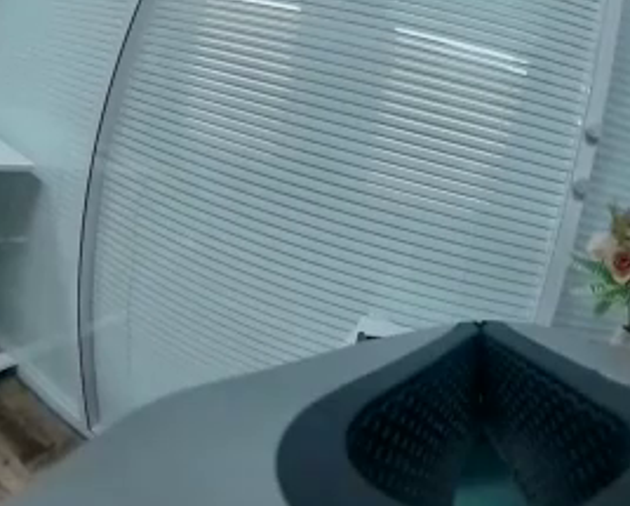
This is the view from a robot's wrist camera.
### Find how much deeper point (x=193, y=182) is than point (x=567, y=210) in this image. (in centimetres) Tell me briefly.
Roughly 31.7 cm farther from the camera.

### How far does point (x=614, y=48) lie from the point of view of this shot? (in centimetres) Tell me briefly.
Estimated at 41.5 cm.

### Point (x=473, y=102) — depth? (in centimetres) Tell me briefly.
I'd say 56.4 cm.

